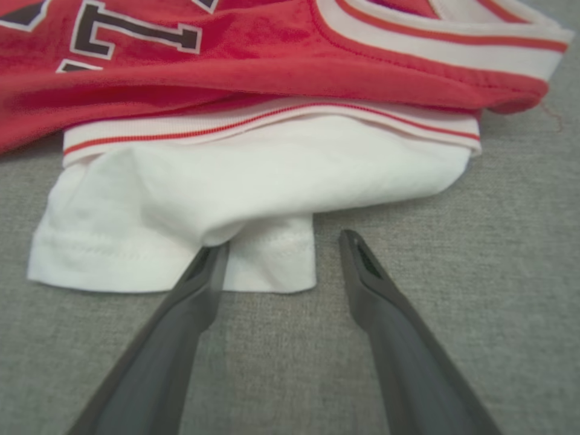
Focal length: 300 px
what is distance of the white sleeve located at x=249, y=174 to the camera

9.3 cm.

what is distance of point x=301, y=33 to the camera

14.6 cm.

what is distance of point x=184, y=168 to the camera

9.5 cm.

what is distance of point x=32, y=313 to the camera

9.7 cm.

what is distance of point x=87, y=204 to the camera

9.7 cm.

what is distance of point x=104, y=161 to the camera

9.8 cm.

